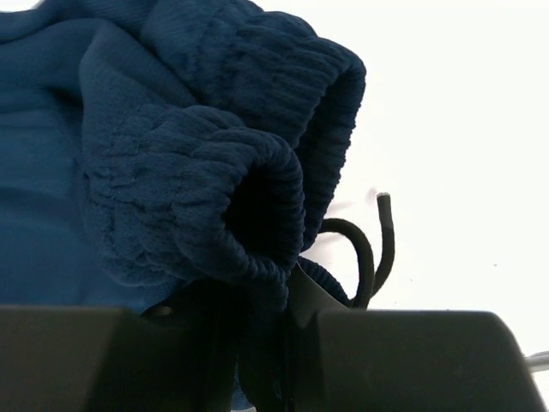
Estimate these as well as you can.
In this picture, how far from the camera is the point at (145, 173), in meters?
~0.088 meters
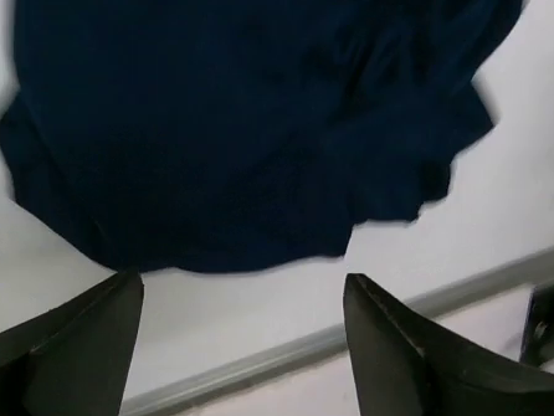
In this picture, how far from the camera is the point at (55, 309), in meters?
~0.106 meters
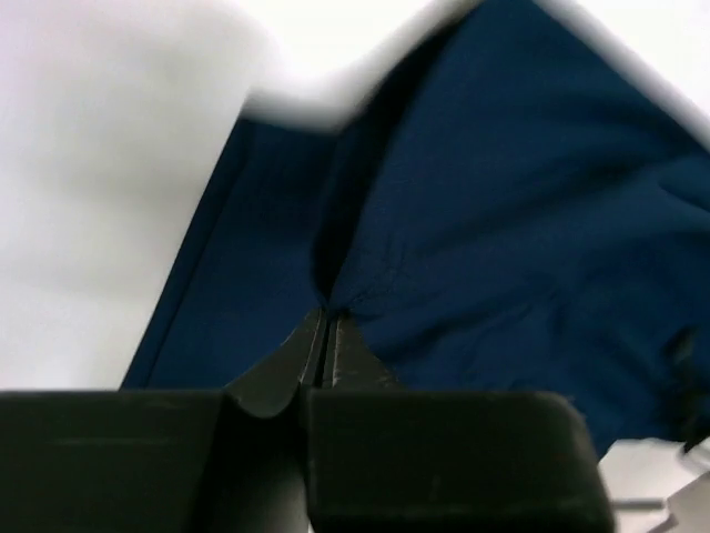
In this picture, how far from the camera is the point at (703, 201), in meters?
~0.282 meters
